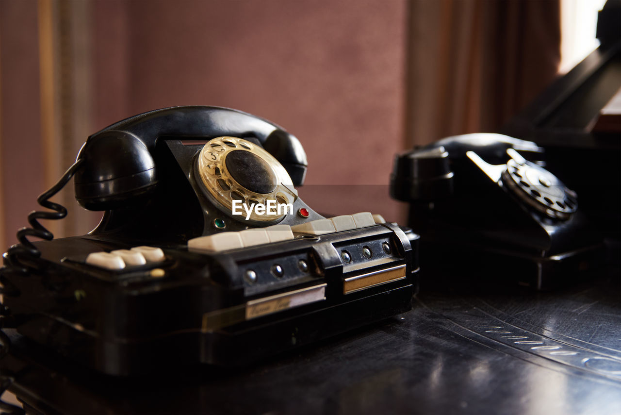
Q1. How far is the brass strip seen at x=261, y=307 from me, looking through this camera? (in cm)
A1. About 51.2 cm from the camera.

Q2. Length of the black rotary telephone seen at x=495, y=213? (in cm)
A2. About 21.4 cm, I think.

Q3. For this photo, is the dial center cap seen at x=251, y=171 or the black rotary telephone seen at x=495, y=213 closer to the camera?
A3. It's the dial center cap.

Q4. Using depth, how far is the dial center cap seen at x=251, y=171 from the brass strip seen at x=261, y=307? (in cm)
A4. It comes to 13.5 cm.

